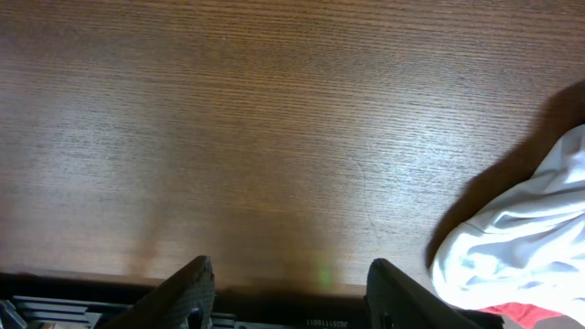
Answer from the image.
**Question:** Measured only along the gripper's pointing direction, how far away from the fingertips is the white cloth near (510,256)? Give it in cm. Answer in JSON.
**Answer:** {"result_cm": 10.3}

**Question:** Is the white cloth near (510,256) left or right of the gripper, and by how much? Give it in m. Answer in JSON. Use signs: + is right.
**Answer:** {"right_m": 0.167}

